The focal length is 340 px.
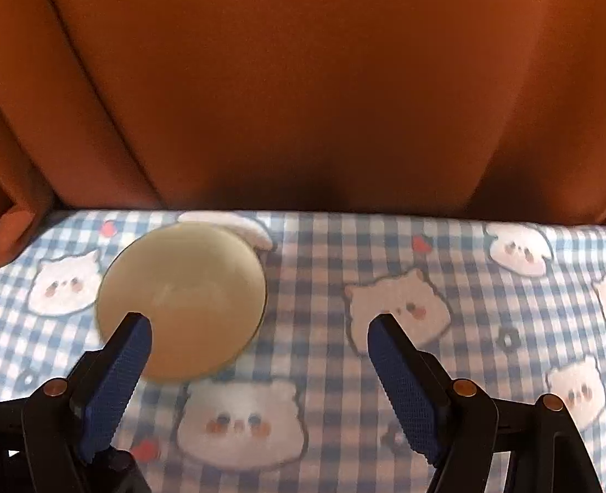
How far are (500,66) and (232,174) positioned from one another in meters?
0.261

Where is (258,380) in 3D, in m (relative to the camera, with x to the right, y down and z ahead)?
(-0.034, 0.108, 0.257)

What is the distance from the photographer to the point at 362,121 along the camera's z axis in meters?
0.262

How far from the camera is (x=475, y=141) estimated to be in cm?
27.6

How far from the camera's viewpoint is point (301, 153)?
11.49 inches

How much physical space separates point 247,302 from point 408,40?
218 mm

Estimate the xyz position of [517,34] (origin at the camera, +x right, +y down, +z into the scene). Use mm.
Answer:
(169, -153, 179)

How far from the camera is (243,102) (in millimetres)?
242

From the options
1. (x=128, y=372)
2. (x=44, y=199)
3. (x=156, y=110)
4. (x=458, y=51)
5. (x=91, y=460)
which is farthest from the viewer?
(x=44, y=199)

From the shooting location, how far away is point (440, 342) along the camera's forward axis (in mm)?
280

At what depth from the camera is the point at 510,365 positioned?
0.865 ft

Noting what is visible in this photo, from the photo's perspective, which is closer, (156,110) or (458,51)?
(458,51)

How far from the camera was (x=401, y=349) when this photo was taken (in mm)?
97

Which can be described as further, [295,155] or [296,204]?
[296,204]

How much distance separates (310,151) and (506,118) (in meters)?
0.187

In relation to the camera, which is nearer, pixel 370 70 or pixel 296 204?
pixel 370 70

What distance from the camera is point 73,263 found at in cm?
30.8

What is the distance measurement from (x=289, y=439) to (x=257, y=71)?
27.5 centimetres

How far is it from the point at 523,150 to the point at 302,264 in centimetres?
25.6

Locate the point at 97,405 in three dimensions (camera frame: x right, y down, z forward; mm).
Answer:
(-51, 42, 68)

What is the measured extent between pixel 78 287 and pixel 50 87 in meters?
0.203

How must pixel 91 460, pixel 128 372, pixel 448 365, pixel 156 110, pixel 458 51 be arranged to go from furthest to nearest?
pixel 448 365 → pixel 156 110 → pixel 458 51 → pixel 128 372 → pixel 91 460

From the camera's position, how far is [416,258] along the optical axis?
1.087 ft
